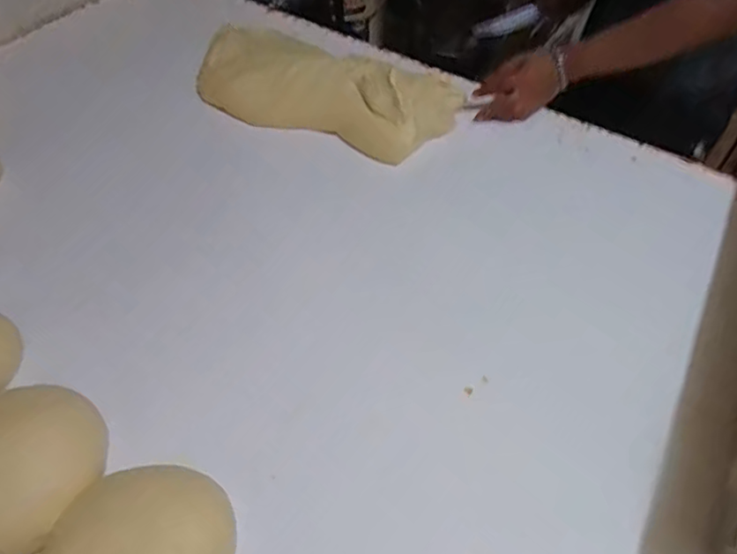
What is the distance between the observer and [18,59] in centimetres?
113.7

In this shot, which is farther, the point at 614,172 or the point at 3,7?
the point at 3,7

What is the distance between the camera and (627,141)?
0.921 metres

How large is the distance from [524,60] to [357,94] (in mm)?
277

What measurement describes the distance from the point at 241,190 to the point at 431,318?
38.8 centimetres

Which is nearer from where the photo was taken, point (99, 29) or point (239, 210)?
point (239, 210)

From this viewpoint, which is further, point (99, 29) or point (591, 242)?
point (99, 29)

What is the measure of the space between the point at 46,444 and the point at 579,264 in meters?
0.780

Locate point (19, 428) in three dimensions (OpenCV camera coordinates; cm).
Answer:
(-36.4, 15.8, 58.2)

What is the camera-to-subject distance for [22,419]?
1.915 ft

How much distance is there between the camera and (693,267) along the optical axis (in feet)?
2.750

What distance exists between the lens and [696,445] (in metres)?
0.599

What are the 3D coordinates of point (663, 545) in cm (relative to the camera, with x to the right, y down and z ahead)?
(28.8, 26.3, 54.5)

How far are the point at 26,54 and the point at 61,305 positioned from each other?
1.995 ft

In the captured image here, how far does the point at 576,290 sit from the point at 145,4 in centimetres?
112.0

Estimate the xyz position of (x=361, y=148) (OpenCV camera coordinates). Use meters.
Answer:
(-0.011, -0.211, 0.917)

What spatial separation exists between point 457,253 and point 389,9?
109.8cm

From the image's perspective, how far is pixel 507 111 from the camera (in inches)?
36.65

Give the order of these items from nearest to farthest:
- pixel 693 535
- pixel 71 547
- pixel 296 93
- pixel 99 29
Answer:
pixel 71 547
pixel 693 535
pixel 296 93
pixel 99 29

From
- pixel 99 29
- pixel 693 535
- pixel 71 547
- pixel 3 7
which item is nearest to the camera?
pixel 71 547

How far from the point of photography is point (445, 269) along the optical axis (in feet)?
3.138

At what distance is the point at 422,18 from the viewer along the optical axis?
176.0 cm

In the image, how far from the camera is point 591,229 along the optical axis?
0.896 metres
